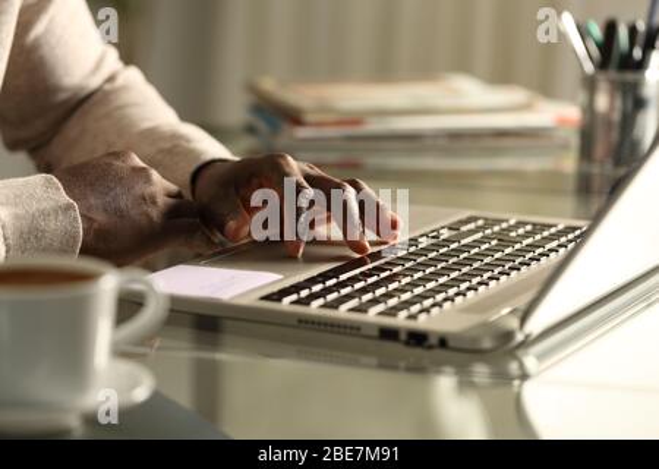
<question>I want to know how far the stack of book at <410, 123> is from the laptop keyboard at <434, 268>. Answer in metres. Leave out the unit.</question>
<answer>0.66</answer>
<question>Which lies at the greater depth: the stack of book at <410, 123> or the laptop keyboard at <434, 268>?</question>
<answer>stack of book</answer>
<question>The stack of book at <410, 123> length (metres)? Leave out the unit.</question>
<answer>0.33</answer>
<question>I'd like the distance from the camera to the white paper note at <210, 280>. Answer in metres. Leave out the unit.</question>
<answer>1.49</answer>
